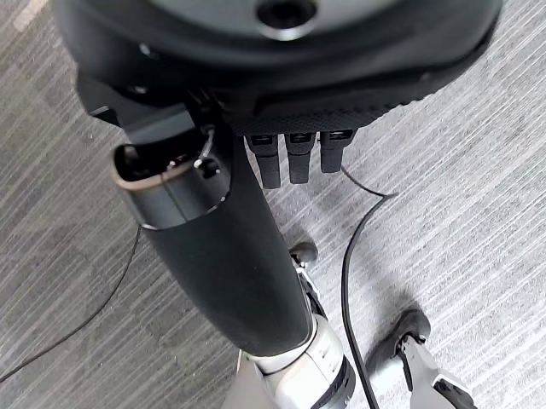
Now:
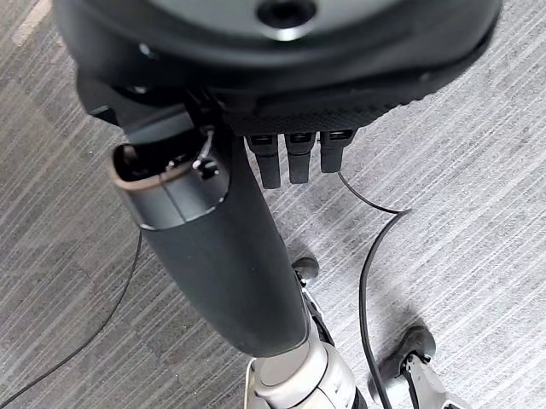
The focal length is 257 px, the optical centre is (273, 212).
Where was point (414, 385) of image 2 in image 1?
[408, 363]
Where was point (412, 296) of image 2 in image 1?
[408, 280]
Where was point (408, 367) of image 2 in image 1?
[403, 348]
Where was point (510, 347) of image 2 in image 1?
[503, 330]
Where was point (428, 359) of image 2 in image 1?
[423, 340]
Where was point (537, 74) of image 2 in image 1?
[533, 65]
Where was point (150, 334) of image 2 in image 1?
[149, 317]
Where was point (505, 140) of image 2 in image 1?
[501, 128]
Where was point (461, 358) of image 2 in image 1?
[456, 340]
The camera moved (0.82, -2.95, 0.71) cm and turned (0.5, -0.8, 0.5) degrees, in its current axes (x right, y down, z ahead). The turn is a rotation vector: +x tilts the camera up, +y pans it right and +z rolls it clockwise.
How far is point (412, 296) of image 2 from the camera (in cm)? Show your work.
Same point in image 1: (408, 280)
Lens distortion: small
With the camera's turn undone = (408, 280) rotated by (-0.5, 0.8, -0.5) degrees = (414, 282)
Shift in y = 282 − 296 = -14 px
Pixels from centre = 282 − 212 = 70 px
Depth = (focal length × move down − pixels from centre × move ahead) ÷ shift = (257 × (-2.95) − 70 × 0.71) ÷ (-14) = (-758.15 − 49.7) ÷ (-14) = -807.85 ÷ (-14) = 57.7 cm
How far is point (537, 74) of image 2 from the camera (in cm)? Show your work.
Same point in image 1: (533, 65)
Lens distortion: too large to triangulate
Depth by eye ≈ 51.6 cm
